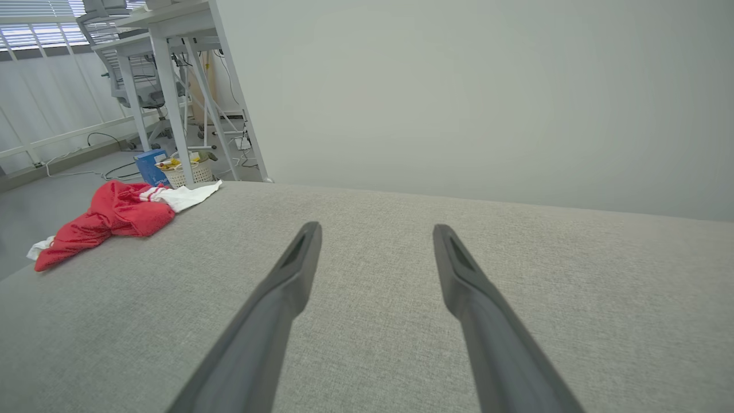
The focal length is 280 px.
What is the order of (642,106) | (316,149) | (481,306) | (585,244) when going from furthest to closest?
1. (316,149)
2. (642,106)
3. (585,244)
4. (481,306)

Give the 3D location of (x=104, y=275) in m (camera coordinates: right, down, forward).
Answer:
(-0.326, 0.088, 0.339)

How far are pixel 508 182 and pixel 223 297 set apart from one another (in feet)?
1.837

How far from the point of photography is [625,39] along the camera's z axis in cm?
41.1

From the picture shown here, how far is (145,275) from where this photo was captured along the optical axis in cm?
32.8

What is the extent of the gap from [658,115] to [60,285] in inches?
35.54

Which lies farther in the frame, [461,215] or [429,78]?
[429,78]

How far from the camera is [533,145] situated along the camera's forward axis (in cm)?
53.9

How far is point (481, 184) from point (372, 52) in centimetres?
36.5

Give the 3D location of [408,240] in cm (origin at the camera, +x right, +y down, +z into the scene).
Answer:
(5.0, 4.2, 32.9)

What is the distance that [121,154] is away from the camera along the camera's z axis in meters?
2.392

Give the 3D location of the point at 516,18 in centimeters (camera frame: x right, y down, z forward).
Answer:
(24.9, -30.8, 45.4)

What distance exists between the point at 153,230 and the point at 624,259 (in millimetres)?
583

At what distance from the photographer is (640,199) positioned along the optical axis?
19.95 inches

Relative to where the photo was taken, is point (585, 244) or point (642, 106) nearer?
point (585, 244)

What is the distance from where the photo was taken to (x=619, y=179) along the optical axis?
50.6 cm

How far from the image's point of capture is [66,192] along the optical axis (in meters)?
1.711

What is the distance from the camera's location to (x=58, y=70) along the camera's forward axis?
216.2cm

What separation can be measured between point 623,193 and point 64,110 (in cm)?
355.3

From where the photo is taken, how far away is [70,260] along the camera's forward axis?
381 millimetres

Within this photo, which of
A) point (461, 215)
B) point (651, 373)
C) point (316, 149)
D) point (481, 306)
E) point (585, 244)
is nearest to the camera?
point (481, 306)

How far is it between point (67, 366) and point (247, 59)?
0.694 metres

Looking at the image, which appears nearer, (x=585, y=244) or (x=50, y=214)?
(x=585, y=244)
